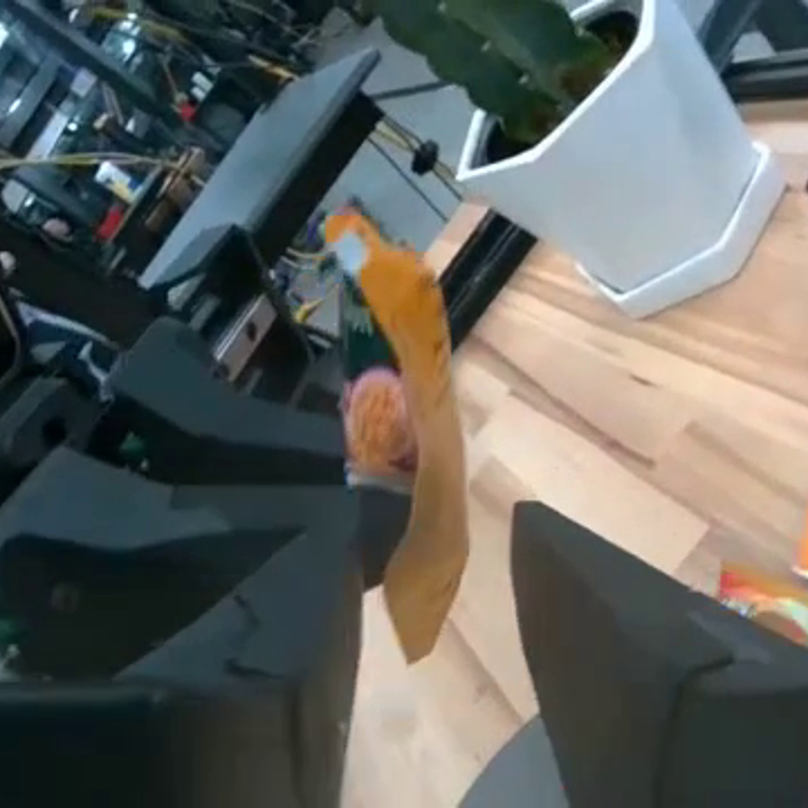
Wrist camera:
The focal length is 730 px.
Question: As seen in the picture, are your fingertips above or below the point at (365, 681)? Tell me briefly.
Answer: The fingertips appear above the point at (365, 681) in the picture.

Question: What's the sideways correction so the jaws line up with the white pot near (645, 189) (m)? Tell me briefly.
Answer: 0.133m to the right, approximately.

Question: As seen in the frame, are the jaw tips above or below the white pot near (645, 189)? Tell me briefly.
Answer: The jaw tips appear below the white pot near (645, 189) in the frame.

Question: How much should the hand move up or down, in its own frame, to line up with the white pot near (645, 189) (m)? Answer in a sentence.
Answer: The white pot near (645, 189) is 0.029m up.

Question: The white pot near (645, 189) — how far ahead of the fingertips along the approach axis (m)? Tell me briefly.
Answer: The white pot near (645, 189): 0.304m.

